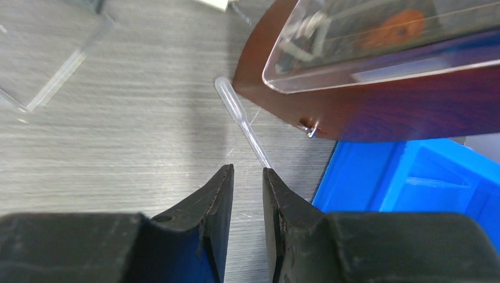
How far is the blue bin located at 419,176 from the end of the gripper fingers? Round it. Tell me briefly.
Approximately 0.22 meters.
